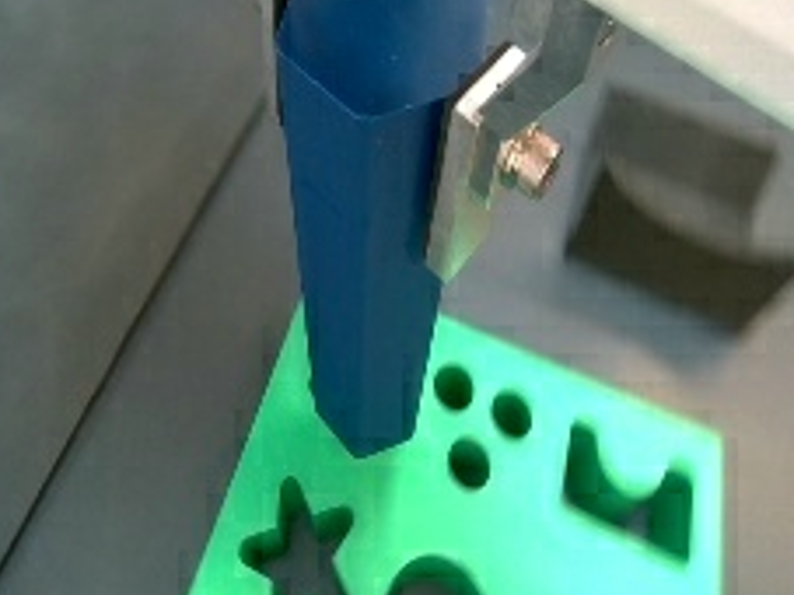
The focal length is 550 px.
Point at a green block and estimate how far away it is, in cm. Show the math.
Pixel: (575, 519)
Endpoints: (222, 514), (722, 514)
Span in the image = 722 - 222 = 500 px
Actual span ≈ 24.6 cm
Distance from the camera = focal length × actual span / span in the image = 550 × 24.6 / 500 = 27.1 cm
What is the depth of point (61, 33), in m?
0.33
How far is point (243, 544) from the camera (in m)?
0.27
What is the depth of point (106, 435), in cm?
33.8
